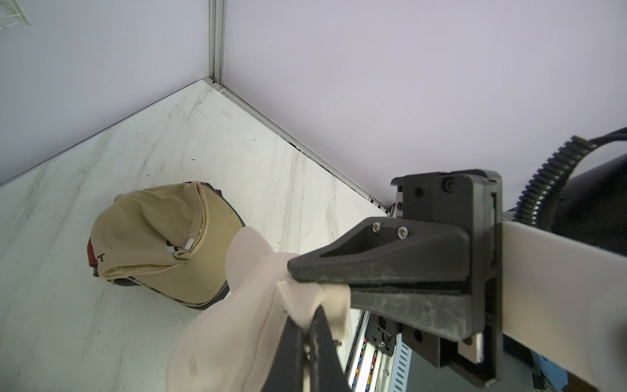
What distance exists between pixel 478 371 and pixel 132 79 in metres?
0.718

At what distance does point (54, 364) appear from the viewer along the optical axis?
1.033ft

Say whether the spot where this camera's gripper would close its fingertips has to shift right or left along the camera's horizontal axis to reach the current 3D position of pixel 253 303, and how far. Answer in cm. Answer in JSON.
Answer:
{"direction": "left", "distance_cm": 2.5}

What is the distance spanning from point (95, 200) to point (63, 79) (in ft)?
0.696

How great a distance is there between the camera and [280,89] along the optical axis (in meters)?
0.676

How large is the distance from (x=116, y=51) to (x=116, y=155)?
0.199m

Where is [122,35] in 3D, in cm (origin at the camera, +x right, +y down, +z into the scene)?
(-37.4, -29.7, 44.1)

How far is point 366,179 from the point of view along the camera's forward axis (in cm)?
74.6

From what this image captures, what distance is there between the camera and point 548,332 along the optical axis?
0.298 ft

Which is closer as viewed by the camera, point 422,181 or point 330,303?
point 330,303

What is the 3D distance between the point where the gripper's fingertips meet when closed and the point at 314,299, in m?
0.012

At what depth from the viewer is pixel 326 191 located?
0.657 meters

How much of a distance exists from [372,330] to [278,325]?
50.3cm

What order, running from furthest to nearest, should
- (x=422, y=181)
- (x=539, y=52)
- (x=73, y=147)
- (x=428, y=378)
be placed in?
(x=428, y=378) > (x=73, y=147) > (x=539, y=52) > (x=422, y=181)

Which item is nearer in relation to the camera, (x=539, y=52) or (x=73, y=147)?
(x=539, y=52)

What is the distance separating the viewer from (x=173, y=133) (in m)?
0.560

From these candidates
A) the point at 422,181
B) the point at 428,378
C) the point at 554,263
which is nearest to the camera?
the point at 554,263

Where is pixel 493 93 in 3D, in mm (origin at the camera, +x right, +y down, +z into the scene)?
(385, -195, 456)

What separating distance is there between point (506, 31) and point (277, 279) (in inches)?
22.14

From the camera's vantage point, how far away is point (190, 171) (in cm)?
52.9

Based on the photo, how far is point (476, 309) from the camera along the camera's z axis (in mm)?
103

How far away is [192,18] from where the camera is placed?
55.7cm

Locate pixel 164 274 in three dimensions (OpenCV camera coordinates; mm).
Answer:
(-221, 117, 338)

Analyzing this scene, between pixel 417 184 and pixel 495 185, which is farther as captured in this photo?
pixel 417 184

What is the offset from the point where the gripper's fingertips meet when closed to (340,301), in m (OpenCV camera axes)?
(0.014, -0.006, 0.001)

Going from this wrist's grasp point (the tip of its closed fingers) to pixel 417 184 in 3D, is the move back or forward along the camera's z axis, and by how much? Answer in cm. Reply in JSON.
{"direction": "forward", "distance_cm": 3.8}

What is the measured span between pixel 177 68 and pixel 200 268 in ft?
1.718
